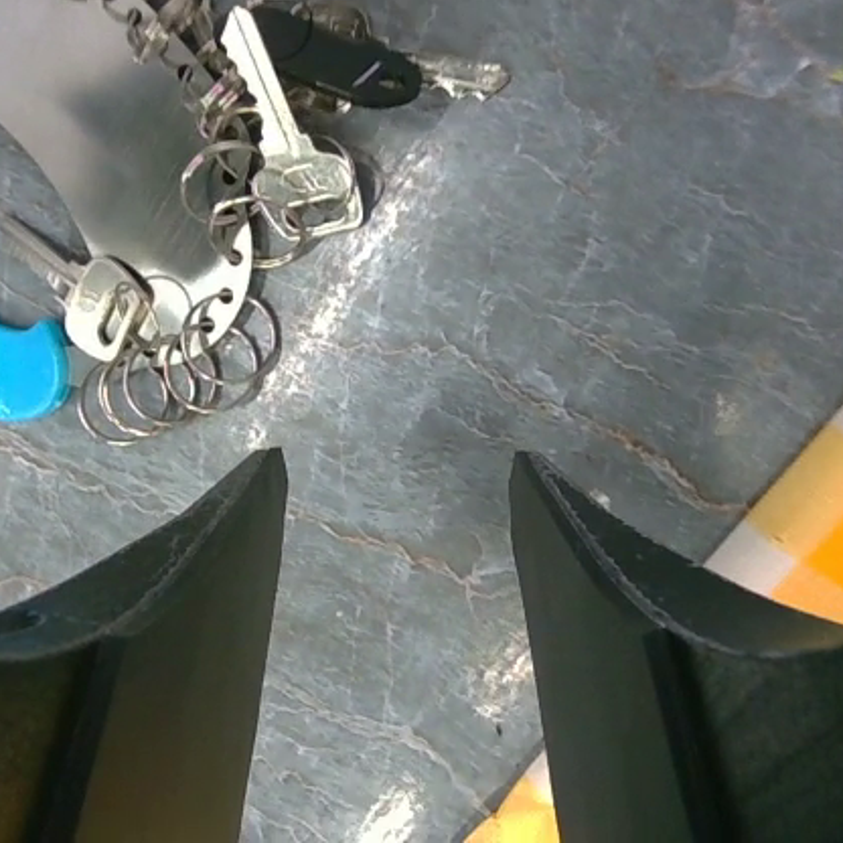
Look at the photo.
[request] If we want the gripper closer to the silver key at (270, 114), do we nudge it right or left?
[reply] left
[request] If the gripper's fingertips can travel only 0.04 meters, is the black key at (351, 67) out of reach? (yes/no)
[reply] yes
